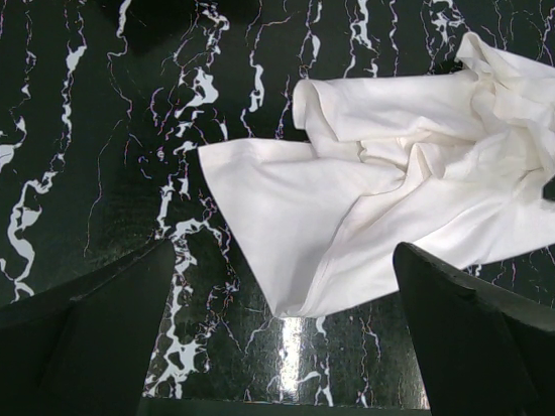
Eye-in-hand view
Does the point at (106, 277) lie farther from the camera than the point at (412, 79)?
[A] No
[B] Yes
[A] No
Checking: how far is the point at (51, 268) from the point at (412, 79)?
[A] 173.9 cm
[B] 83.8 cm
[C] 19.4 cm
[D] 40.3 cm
[D] 40.3 cm
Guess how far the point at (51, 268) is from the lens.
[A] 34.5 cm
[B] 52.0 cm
[A] 34.5 cm
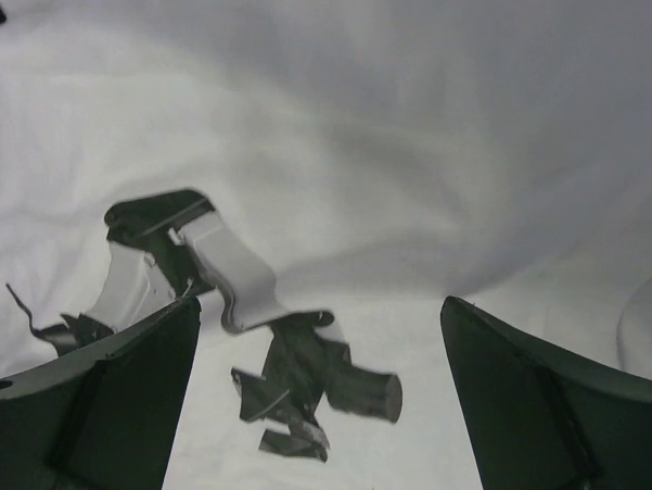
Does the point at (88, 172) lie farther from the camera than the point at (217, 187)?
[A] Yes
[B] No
[A] Yes
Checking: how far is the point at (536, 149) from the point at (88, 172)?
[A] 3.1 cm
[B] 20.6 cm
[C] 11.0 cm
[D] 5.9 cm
[B] 20.6 cm
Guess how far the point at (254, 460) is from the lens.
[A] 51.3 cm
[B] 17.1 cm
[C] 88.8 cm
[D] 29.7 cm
[D] 29.7 cm
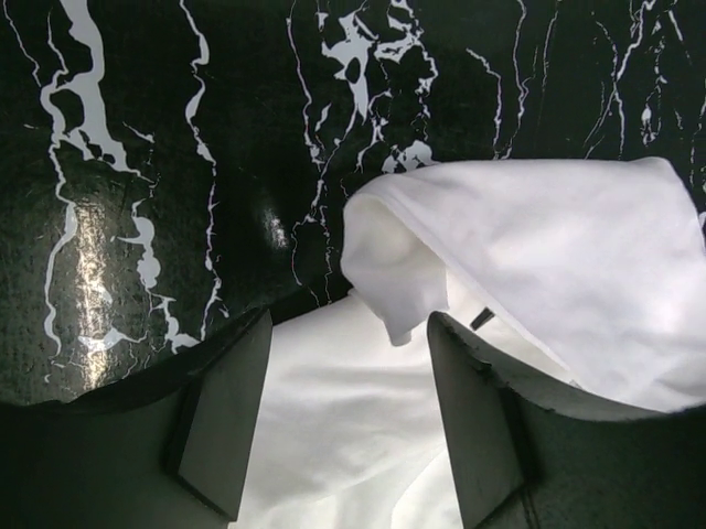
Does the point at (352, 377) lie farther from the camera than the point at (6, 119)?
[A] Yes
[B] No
[A] Yes
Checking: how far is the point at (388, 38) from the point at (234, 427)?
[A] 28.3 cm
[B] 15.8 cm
[B] 15.8 cm
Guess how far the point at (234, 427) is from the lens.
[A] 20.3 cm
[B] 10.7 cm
[B] 10.7 cm
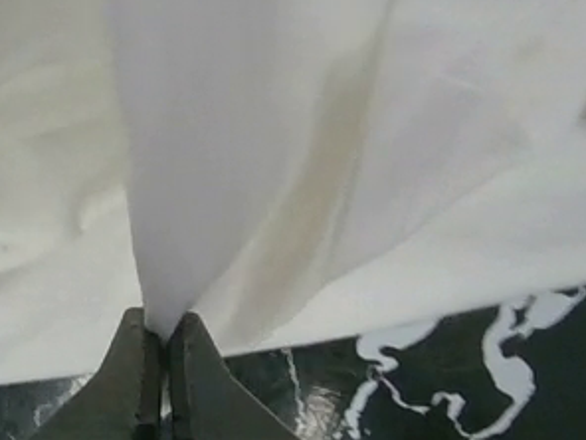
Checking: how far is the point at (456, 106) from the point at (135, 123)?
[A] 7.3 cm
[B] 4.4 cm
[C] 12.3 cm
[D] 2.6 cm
[A] 7.3 cm
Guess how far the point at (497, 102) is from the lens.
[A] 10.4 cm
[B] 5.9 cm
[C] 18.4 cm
[C] 18.4 cm
